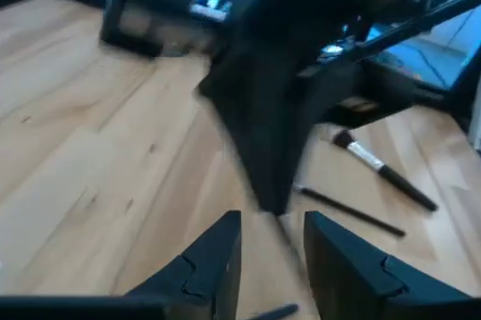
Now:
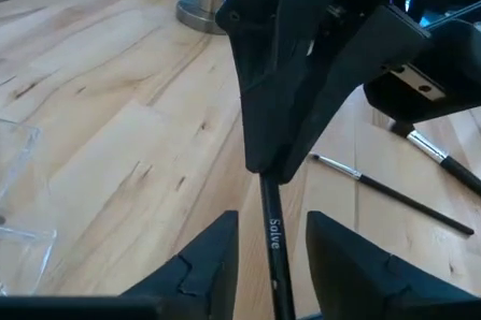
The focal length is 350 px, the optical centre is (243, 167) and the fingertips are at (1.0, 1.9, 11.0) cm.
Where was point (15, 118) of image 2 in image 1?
out of view
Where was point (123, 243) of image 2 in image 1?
[70, 269]
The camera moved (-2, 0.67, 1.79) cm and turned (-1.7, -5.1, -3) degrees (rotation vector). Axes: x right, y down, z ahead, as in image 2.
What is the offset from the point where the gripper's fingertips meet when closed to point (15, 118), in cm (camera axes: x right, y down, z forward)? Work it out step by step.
In image 1: out of view, so can't triangulate
Depth ≈ 28.0 cm
Right of the camera ≈ -18.5 cm
Down from the camera ≈ -4.0 cm
From the fingertips = (right, down, depth) - fingertips = (-18.5, -4.0, 28.0) - (1.0, 1.9, 11.0) = (-19.5, -5.9, 17.0) cm
Between the fingers? no
